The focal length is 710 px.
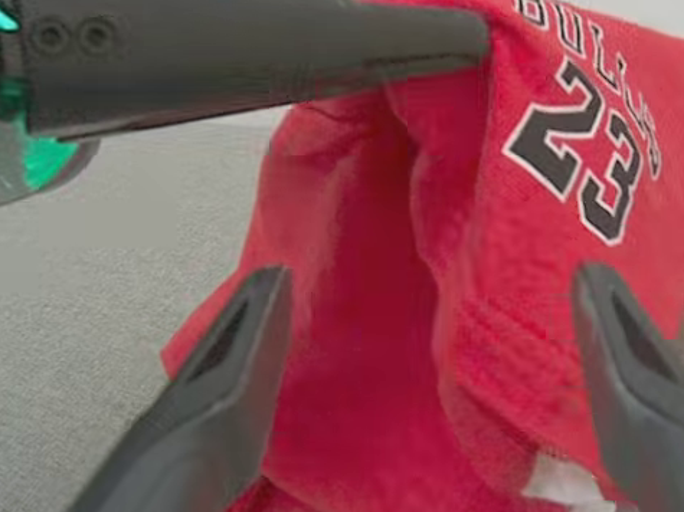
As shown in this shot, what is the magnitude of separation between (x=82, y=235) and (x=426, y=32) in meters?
0.360

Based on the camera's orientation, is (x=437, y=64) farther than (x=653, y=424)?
Yes

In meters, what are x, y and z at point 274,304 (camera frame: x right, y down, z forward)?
(-0.009, 0.006, 0.100)

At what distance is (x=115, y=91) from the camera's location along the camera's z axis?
114 millimetres

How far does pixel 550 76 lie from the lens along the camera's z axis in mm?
148

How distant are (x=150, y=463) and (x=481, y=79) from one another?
0.339 ft

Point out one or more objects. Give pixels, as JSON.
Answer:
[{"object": "jersey", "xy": [426, 168]}]

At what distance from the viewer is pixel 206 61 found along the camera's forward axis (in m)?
0.116

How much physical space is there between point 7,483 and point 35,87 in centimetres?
23.8

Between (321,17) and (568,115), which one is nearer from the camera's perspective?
(321,17)

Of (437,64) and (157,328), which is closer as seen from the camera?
(437,64)

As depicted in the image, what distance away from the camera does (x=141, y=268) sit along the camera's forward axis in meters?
0.397

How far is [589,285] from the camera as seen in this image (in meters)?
0.095

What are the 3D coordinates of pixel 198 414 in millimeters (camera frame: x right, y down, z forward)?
(-16, 17, 82)

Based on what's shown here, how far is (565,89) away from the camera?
150 mm

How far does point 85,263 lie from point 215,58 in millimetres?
325

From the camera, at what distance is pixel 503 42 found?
0.143 m

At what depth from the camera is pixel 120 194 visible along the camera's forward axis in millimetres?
483
